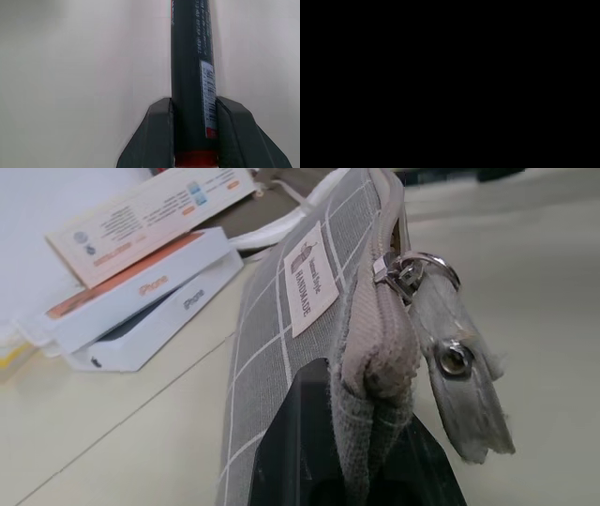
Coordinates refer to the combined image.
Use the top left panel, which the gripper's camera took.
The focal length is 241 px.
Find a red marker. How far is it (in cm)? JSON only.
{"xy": [191, 44], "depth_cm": 9.2}
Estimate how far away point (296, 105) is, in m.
0.133
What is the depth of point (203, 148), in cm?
7.8
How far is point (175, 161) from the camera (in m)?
0.081
